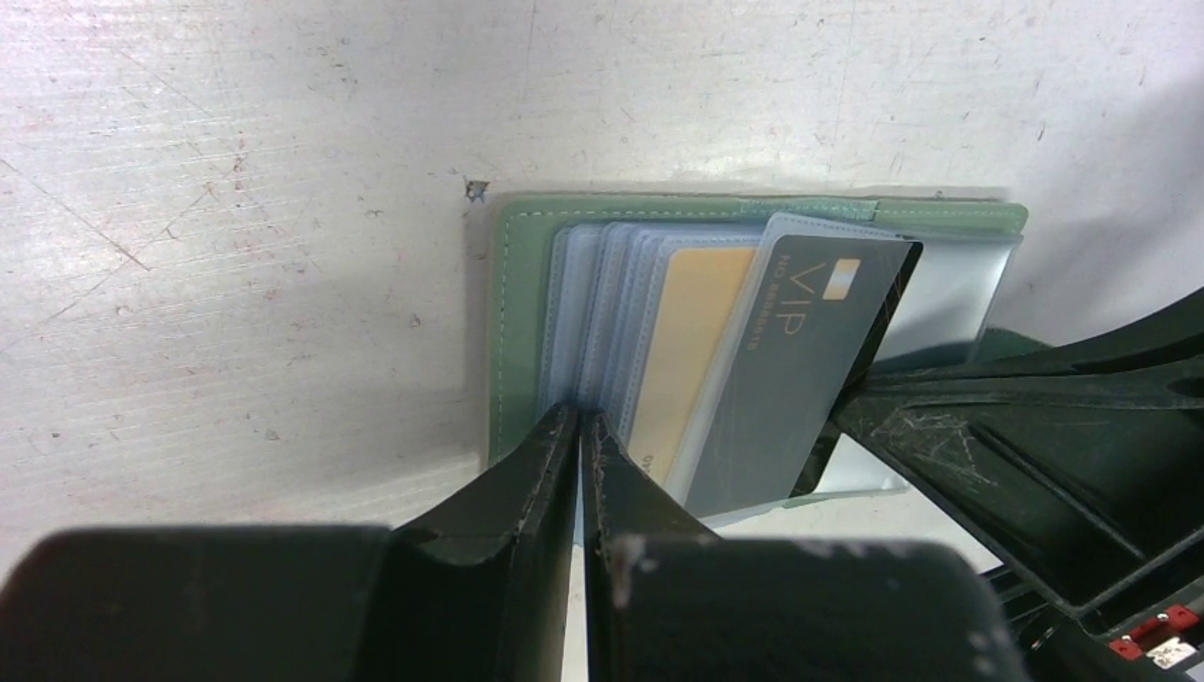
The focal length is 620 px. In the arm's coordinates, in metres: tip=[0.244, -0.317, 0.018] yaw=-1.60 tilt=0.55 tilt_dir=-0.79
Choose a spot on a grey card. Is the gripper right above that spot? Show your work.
Grey card: at (795, 355)
Where the gripper would land: (563, 396)
Gap right in the image: about 0.060 m
Gap up in the image: about 0.008 m
Image right, in the arm's axes = (cos(yaw), sin(yaw)) = (cos(-1.60), sin(-1.60)) = (-0.029, -1.000)
Image up, in the arm's axes = (-sin(yaw), cos(yaw)) = (1.000, -0.029)
Move = gap right * image right + gap up * image up = 0.060 * (-0.029, -1.000) + 0.008 * (1.000, -0.029) = (0.006, -0.060) m
Target = tip + move = (0.244, -0.317) + (0.006, -0.060) = (0.250, -0.377) m
Length of the move = sqrt(0.006^2 + (-0.060)^2) = 0.060 m
Lined up (within 0.02 m)? 0.060 >= 0.02, so no
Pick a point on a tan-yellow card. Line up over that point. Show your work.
Tan-yellow card: at (696, 327)
Where the gripper would land: (563, 396)
Gap right in the image: about 0.027 m
Gap up in the image: about 0.023 m
Image right, in the arm's axes = (cos(yaw), sin(yaw)) = (cos(-1.60), sin(-1.60)) = (-0.029, -1.000)
Image up, in the arm's axes = (-sin(yaw), cos(yaw)) = (1.000, -0.029)
Move = gap right * image right + gap up * image up = 0.027 * (-0.029, -1.000) + 0.023 * (1.000, -0.029) = (0.022, -0.028) m
Target = tip + move = (0.244, -0.317) + (0.022, -0.028) = (0.266, -0.345) m
Length of the move = sqrt(0.022^2 + (-0.028)^2) = 0.036 m
Lined up already (within 0.02 m)? 0.036 >= 0.02, so no
